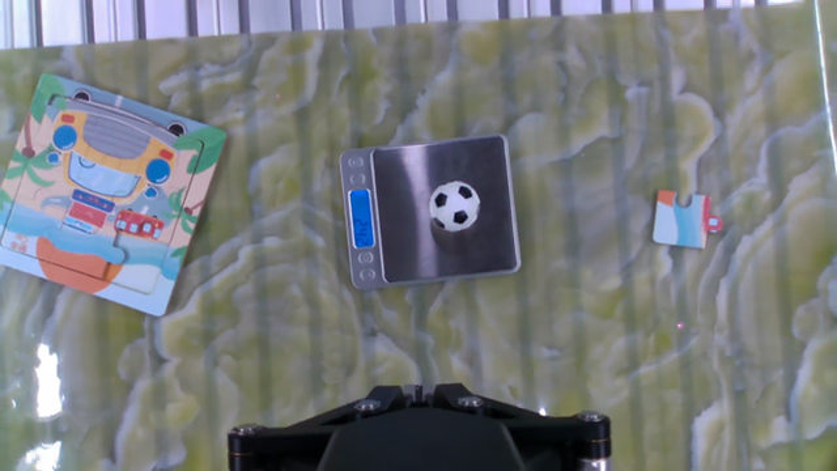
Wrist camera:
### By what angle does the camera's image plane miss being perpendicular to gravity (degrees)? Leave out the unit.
2

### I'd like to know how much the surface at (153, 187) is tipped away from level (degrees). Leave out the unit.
1

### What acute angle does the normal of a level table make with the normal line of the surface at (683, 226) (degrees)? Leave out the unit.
1

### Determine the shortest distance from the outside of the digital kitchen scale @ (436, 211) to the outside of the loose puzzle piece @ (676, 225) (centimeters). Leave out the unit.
10.7

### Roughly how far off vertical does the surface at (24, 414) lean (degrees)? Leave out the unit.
90

